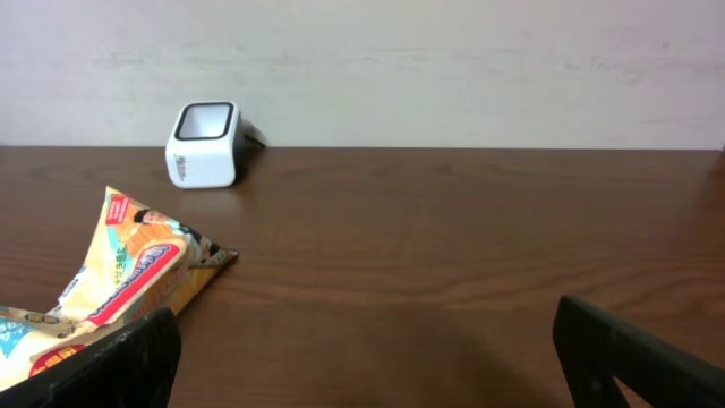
> If a crop mistakenly cut the white barcode scanner out of the photo, which half was kept, left or right?
[A] left
[B] right
B
> If a sonar at the camera pinged, whose echo would come back first, the white barcode scanner or the snack packet at pixel [152, 262]?
[A] the snack packet
[B] the white barcode scanner
A
> From the camera's view, if a tape measure were pulled out from the gripper to reach the snack packet at pixel [152, 262], which way would it extend, right or left?
[A] right
[B] left
B
> If the gripper moves left in the camera's view, relative to the snack packet at pixel [152, 262] is it heading away from it or toward it?
[A] toward it
[B] away from it
A
> First claim: the snack packet at pixel [152, 262] is not nearer the camera than the white barcode scanner. Second claim: the white barcode scanner is not nearer the camera than the snack packet at pixel [152, 262]. Which is accurate, the first claim or the second claim?
[A] the first claim
[B] the second claim
B
> Using top-left origin pixel coordinates, which of the white barcode scanner or the snack packet at pixel [152, 262] has the maximum vertical coordinate?
[A] the white barcode scanner
[B] the snack packet
B
